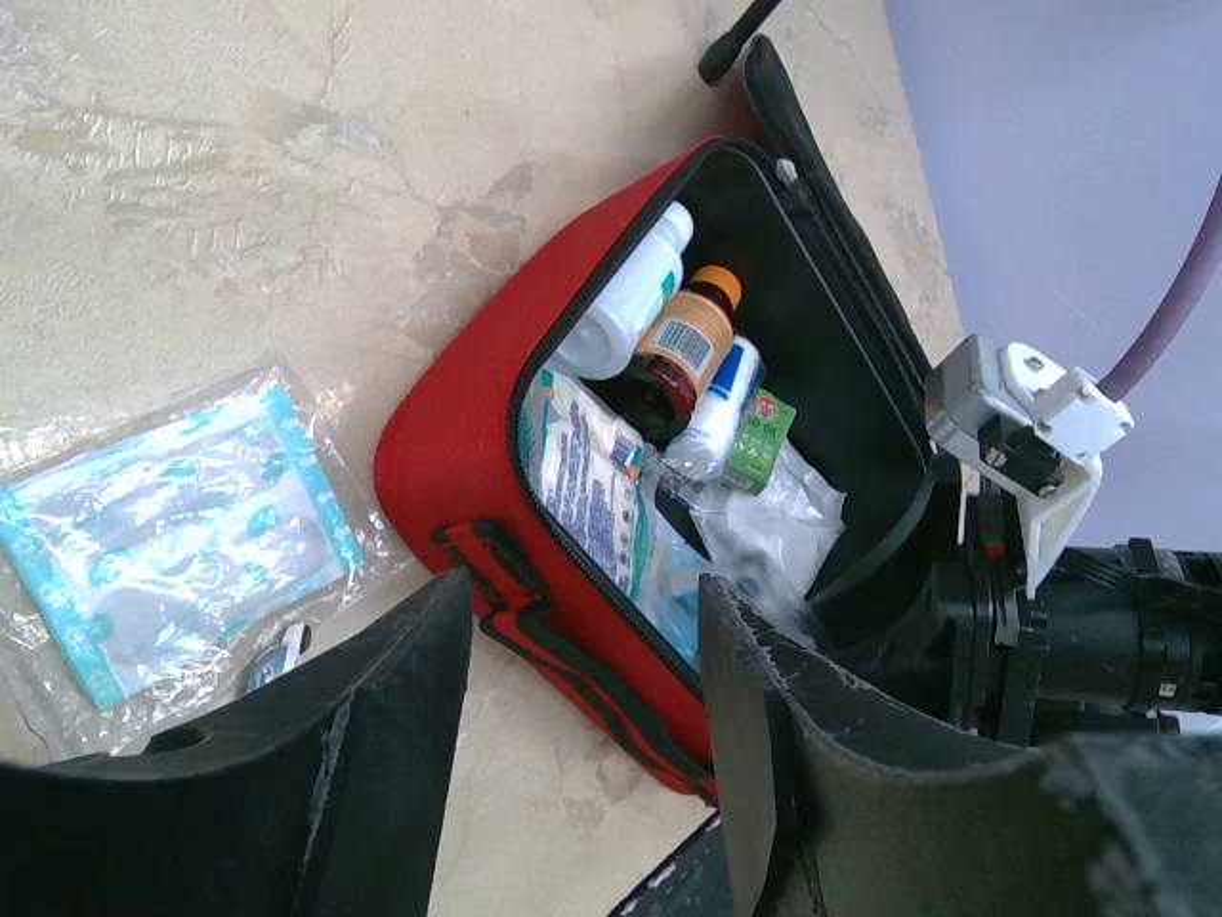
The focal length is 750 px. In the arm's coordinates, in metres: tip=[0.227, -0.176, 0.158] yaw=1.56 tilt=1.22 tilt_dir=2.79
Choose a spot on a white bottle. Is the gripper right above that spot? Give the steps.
White bottle: at (596, 352)
Where the gripper would land: (300, 613)
Error right in the picture ≈ 0.102 m
Error up in the picture ≈ 0.114 m
Picture right, in the arm's axes = (cos(yaw), sin(yaw)) = (cos(1.56), sin(1.56)) = (0.011, 1.000)
Picture up, in the arm's axes = (-sin(yaw), cos(yaw)) = (-1.000, 0.011)
Move = error right * picture right + error up * picture up = 0.102 * (0.011, 1.000) + 0.114 * (-1.000, 0.011) = (-0.113, 0.103) m
Goal = tip + move = (0.227, -0.176) + (-0.113, 0.103) = (0.114, -0.073) m
Distance to move = sqrt((-0.113)^2 + 0.103^2) = 0.153 m
Lined up (within 0.02 m)? 0.153 >= 0.02, so no
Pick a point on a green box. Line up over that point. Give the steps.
Green box: at (770, 419)
Where the gripper would land: (300, 613)
Error right in the picture ≈ 0.230 m
Error up in the picture ≈ 0.112 m
Picture right, in the arm's axes = (cos(yaw), sin(yaw)) = (cos(1.56), sin(1.56)) = (0.011, 1.000)
Picture up, in the arm's axes = (-sin(yaw), cos(yaw)) = (-1.000, 0.011)
Move = error right * picture right + error up * picture up = 0.230 * (0.011, 1.000) + 0.112 * (-1.000, 0.011) = (-0.109, 0.231) m
Goal = tip + move = (0.227, -0.176) + (-0.109, 0.231) = (0.118, 0.055) m
Distance to move = sqrt((-0.109)^2 + 0.231^2) = 0.255 m
Lined up already (within 0.02 m)? 0.255 >= 0.02, so no
